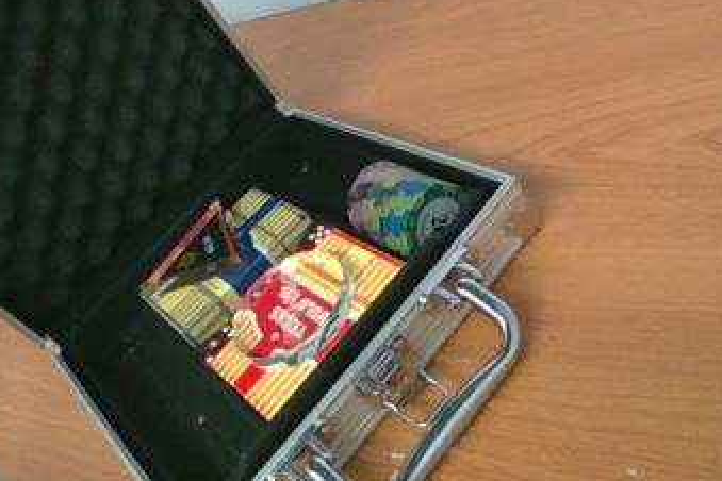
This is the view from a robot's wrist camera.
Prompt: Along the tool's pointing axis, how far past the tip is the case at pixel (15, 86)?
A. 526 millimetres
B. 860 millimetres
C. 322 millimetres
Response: C.

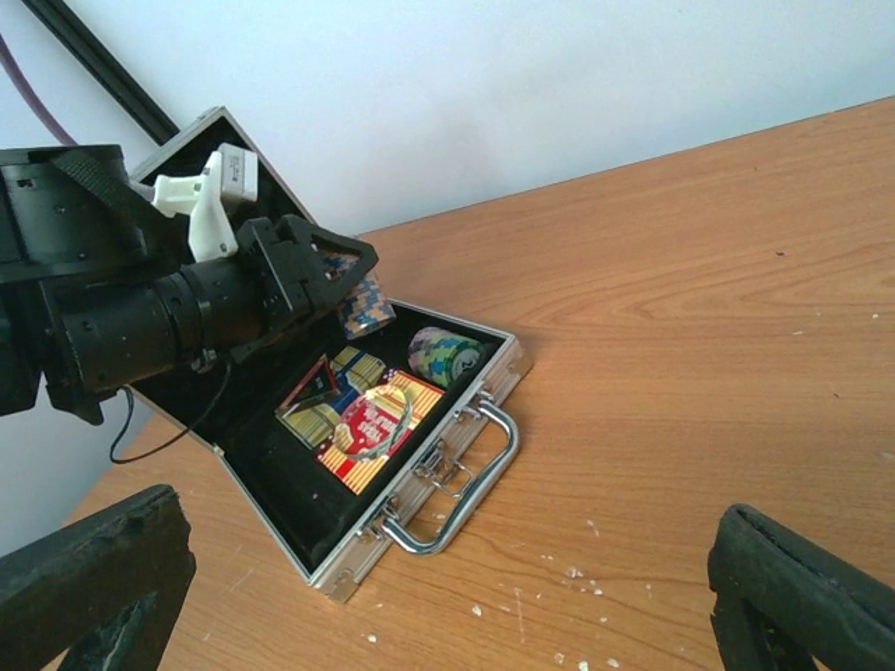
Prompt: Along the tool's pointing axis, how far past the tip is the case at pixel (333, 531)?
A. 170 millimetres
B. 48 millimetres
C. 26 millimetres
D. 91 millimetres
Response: A.

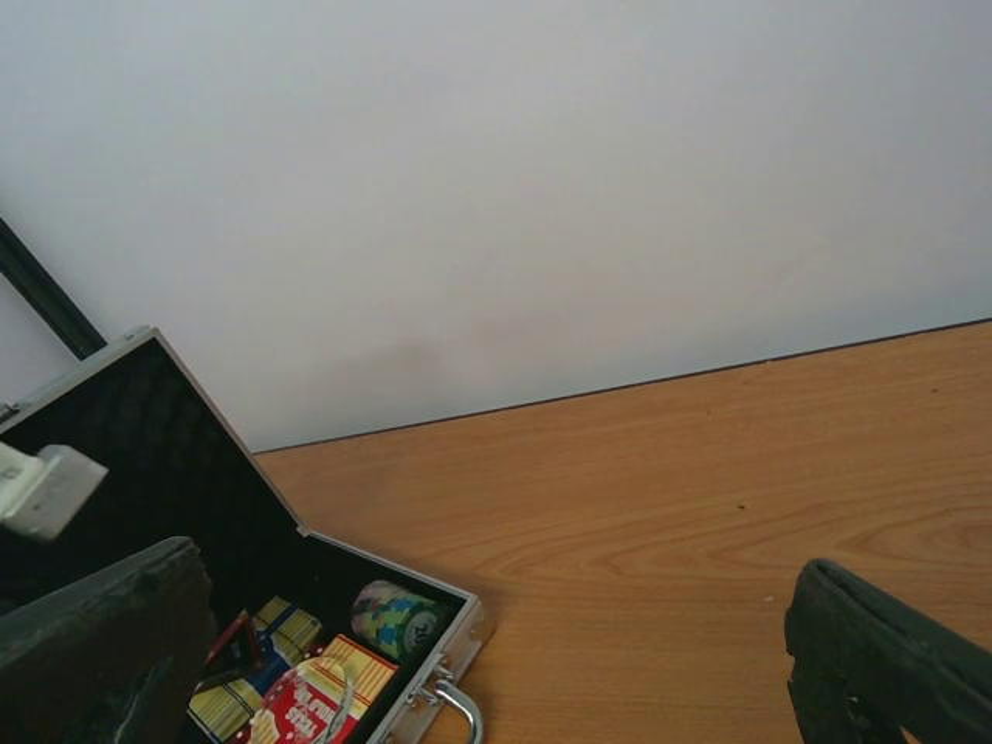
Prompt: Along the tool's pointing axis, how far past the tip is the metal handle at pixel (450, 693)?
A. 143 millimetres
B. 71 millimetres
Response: A.

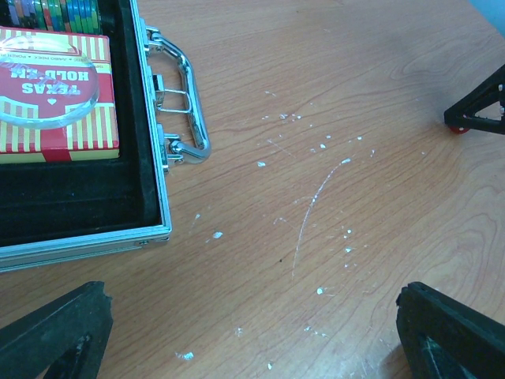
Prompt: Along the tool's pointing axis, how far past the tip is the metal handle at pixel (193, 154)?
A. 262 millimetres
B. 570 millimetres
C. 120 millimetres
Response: C.

